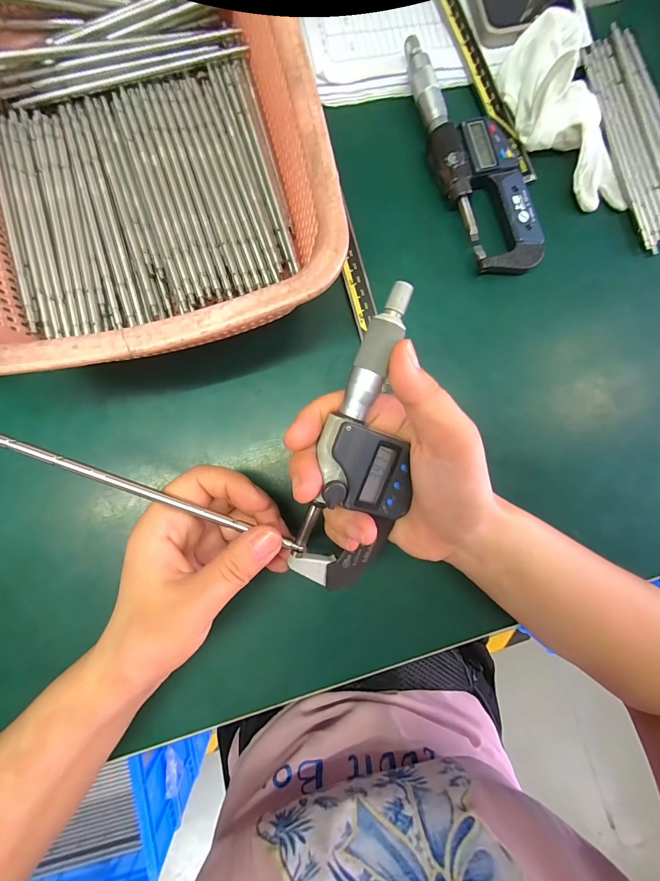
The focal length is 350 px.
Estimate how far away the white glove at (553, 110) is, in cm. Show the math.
Edge pixels: (546, 9), (591, 212)
Actual size ≈ 14.8 cm
Size in the image = √((591 − 546)² + (212 − 9)²) = 208 px
Depth = focal length × actual size / size in the image = 350 × 14.8 / 208 = 24.9 cm
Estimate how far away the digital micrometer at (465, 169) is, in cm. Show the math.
Edge pixels: (414, 36), (510, 274)
Actual size ≈ 18.5 cm
Size in the image = √((510 − 414)² + (274 − 36)²) = 257 px
Depth = focal length × actual size / size in the image = 350 × 18.5 / 257 = 25.2 cm
